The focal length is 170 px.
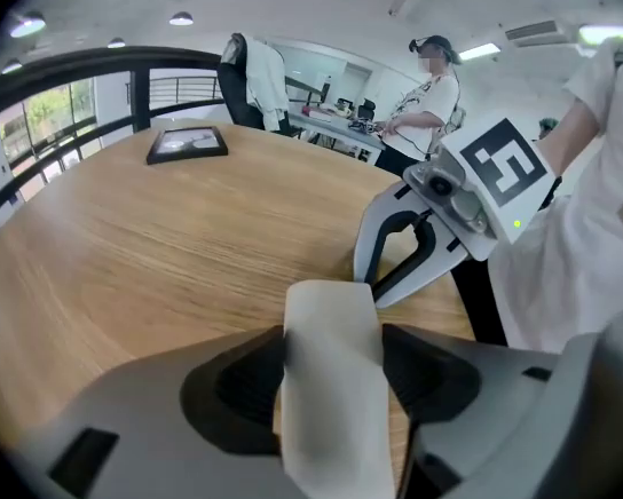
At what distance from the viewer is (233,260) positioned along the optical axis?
170mm

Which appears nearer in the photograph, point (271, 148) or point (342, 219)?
point (342, 219)

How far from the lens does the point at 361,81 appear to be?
2.96m

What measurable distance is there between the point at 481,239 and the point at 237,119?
2.517 feet

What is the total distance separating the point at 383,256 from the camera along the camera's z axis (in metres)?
0.23

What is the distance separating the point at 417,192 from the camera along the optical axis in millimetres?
129

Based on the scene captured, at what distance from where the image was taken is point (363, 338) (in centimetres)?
9.5

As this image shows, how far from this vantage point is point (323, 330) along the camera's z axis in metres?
0.10

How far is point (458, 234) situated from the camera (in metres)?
0.12

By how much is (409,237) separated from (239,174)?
31.5 centimetres

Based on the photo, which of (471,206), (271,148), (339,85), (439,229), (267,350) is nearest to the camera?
(267,350)

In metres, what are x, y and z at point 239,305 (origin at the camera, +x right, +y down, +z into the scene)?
(-0.063, 0.048, 0.144)

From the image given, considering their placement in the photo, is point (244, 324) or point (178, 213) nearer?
point (244, 324)

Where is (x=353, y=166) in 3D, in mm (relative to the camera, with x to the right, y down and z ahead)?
(110, -224, 425)

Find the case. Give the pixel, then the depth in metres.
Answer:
[328,326], 0.098 metres

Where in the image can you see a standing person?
[428,89]

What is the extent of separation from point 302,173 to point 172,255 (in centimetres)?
26.3

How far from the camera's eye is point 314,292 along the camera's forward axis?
0.11 meters

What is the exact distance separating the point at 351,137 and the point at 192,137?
0.95 m
